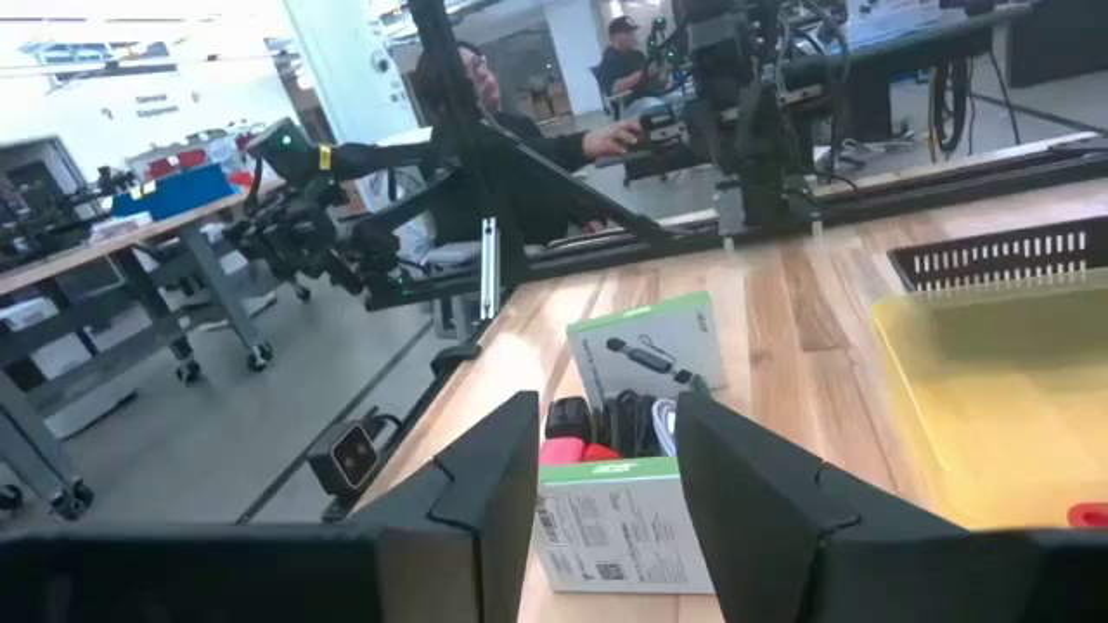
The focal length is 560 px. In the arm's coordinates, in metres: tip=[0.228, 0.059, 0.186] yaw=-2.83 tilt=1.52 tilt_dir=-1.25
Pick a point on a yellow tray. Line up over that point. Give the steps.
Yellow tray: at (994, 348)
Going straight down, the gripper lands: below the image
Error right in the image ≈ 0.255 m
Error up in the image ≈ 0.249 m
Image right, in the arm's axes = (cos(yaw), sin(yaw)) = (cos(-2.83), sin(-2.83)) = (-0.952, -0.307)
Image up, in the arm's axes = (-sin(yaw), cos(yaw)) = (0.307, -0.952)
Move = error right × image right + error up × image up = 0.255 × (-0.952, -0.307) + 0.249 × (0.307, -0.952) = (-0.166, -0.315) m
Target = tip + move = (0.228, 0.059) + (-0.166, -0.315) = (0.062, -0.256) m
Distance to move = √((-0.166)² + (-0.315)²) = 0.356 m
Lined up to begin with (within 0.02 m)? 0.356 ≥ 0.02, so no
